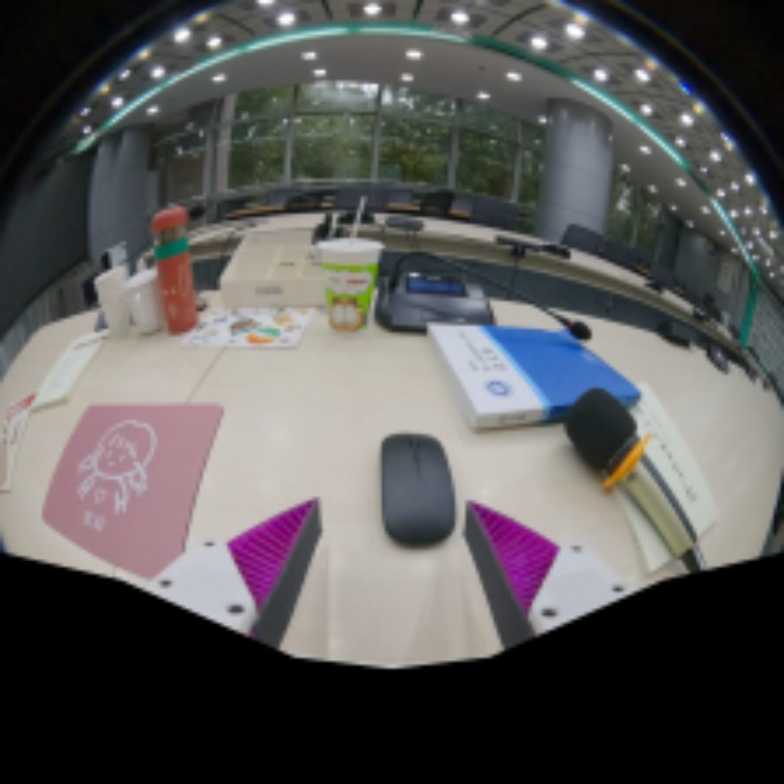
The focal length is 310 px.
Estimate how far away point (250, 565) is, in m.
0.089
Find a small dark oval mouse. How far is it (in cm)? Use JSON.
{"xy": [418, 495], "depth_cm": 21.9}
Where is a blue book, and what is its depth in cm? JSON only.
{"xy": [502, 376], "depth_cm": 35.4}
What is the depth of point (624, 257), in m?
2.939
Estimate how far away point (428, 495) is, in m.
0.220
